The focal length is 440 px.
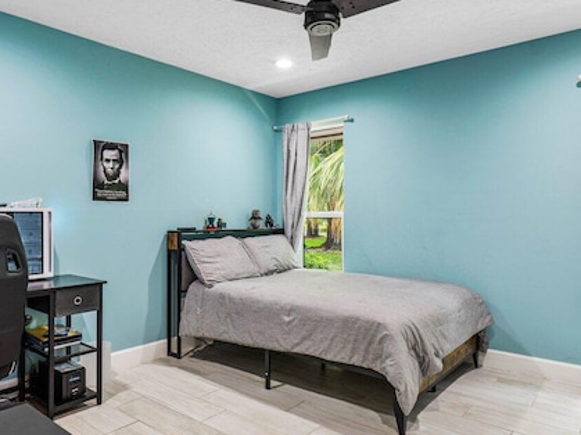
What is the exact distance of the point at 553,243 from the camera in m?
3.41

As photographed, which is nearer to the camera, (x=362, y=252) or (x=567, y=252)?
(x=567, y=252)

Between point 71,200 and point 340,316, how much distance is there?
2.17m

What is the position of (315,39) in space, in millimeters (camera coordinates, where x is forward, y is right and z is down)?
(2569, 142, -1029)

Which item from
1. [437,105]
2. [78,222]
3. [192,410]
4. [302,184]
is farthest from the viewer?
[302,184]

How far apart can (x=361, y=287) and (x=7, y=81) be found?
292 centimetres

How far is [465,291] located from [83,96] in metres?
3.35

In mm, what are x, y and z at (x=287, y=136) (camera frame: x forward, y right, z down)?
(4960, -34, -907)

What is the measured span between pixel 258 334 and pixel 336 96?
106 inches

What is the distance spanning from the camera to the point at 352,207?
14.7ft

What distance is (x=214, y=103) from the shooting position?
4434 millimetres

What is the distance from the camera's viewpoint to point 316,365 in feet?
12.3

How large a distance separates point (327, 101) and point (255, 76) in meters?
0.84

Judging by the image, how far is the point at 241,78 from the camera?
4.42 meters

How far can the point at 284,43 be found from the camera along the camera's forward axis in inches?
139

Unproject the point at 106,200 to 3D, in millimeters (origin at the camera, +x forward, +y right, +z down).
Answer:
(3502, -1478, -138)

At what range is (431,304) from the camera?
9.76 feet

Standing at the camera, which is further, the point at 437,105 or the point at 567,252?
the point at 437,105

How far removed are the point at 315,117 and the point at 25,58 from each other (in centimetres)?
276

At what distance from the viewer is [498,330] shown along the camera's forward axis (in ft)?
11.9

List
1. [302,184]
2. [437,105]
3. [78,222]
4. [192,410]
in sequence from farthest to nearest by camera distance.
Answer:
[302,184] > [437,105] > [78,222] > [192,410]

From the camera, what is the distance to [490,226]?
3.70m

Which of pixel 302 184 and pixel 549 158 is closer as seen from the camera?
pixel 549 158
